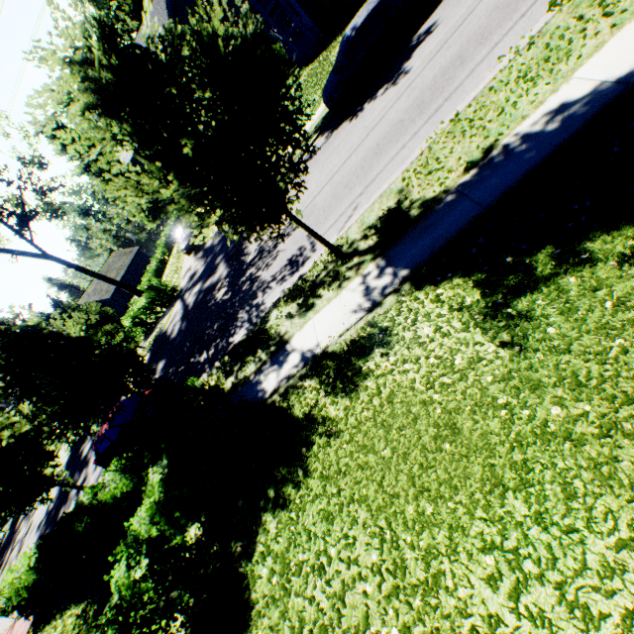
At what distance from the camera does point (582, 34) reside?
5332 mm

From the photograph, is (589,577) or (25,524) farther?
(25,524)

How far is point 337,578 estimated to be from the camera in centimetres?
385

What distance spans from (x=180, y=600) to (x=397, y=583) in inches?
184

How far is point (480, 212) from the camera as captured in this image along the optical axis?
5.23 meters

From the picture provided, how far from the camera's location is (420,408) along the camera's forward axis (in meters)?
4.20

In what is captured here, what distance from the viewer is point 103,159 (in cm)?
556

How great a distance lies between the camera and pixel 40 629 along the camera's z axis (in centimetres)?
1176

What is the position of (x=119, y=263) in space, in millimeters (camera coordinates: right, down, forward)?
(-24470, -6685, 39250)

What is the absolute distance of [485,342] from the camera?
4.05 meters

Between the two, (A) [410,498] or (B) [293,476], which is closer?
(A) [410,498]

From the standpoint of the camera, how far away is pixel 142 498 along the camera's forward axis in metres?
8.15

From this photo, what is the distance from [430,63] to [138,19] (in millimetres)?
74668

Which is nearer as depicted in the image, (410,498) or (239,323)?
(410,498)

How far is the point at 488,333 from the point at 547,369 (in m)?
0.91

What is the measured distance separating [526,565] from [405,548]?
121 cm

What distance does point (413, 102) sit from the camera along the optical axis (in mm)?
9117

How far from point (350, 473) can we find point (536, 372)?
8.89ft

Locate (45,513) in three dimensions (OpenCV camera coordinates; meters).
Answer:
(-20.17, 14.59, 23.52)

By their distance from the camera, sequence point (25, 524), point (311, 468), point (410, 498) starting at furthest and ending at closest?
point (25, 524) → point (311, 468) → point (410, 498)

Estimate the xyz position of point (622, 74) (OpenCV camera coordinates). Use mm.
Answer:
(4286, -3396, 4445)

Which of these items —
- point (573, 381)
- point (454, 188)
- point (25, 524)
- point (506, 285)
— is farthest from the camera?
point (25, 524)

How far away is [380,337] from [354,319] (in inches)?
37.7
